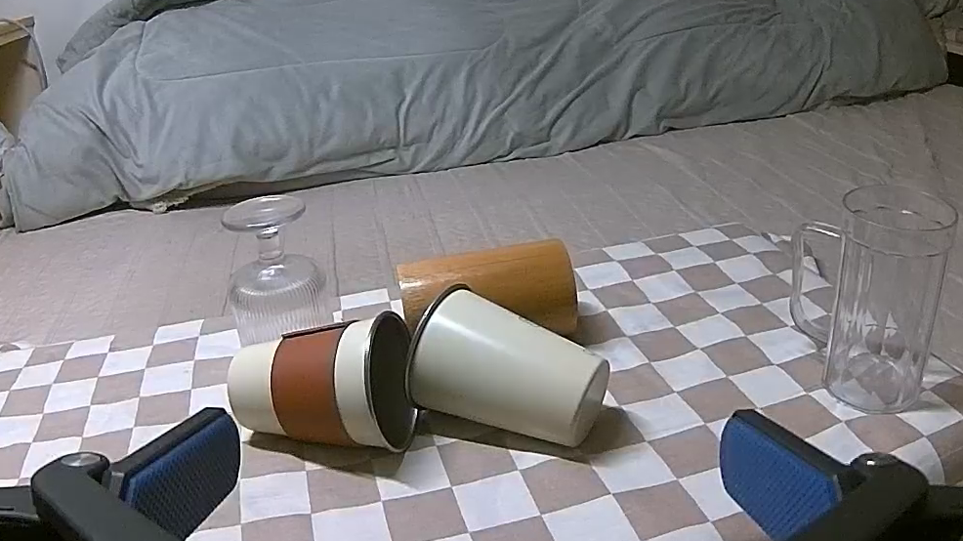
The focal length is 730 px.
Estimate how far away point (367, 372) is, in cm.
39.4
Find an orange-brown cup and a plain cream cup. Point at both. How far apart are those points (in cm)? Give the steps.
Orange-brown cup: at (332, 385), depth ≈ 40.1 cm
Plain cream cup: at (483, 362), depth ≈ 41.7 cm
Gap in the image plane ≈ 8.6 cm
Depth gap = 41.7 - 40.1 = 1.6 cm
Distance = √(gap in the image plane² + depth gap²) = √(8.6² + 1.6²) = 8.7 cm
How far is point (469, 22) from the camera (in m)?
1.248
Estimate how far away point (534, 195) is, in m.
1.036
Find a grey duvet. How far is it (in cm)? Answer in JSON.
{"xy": [381, 59], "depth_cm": 117.0}
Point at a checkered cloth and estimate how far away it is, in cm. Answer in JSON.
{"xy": [479, 517], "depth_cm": 37.4}
